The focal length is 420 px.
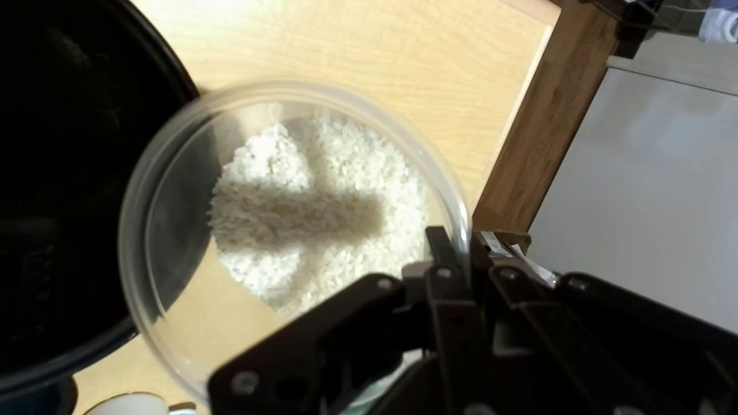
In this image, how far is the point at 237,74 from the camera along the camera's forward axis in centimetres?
35.1

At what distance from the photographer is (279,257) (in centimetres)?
20.2

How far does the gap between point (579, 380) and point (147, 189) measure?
166 millimetres

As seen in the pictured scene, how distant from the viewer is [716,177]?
5.025 ft

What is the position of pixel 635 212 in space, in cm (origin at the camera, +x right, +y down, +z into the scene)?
(110.0, 1.6, 176.9)

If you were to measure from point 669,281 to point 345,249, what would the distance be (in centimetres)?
187.6

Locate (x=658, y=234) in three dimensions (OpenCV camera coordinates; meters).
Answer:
(1.138, 0.105, 1.684)

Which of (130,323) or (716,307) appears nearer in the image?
(130,323)

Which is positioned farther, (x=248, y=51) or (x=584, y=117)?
(x=584, y=117)

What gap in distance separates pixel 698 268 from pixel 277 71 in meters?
1.790

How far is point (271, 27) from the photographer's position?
34.8 centimetres

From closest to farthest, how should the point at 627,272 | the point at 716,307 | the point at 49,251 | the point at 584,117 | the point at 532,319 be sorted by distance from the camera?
the point at 532,319 < the point at 49,251 < the point at 716,307 < the point at 627,272 < the point at 584,117

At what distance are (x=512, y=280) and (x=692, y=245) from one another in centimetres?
186.7

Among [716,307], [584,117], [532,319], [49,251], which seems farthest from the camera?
[584,117]

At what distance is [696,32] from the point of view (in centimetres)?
154.8

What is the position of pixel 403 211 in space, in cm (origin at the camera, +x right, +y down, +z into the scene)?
(1.4, 0.1, 19.1)

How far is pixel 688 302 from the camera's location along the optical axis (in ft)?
5.218

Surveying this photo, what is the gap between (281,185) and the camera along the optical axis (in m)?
0.195

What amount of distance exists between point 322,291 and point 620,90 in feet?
6.826

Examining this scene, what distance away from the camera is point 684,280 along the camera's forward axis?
1.603 meters

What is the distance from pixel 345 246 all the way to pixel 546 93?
1.901 metres

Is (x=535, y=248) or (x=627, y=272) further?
(x=535, y=248)

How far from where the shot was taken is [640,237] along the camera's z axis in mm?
1744
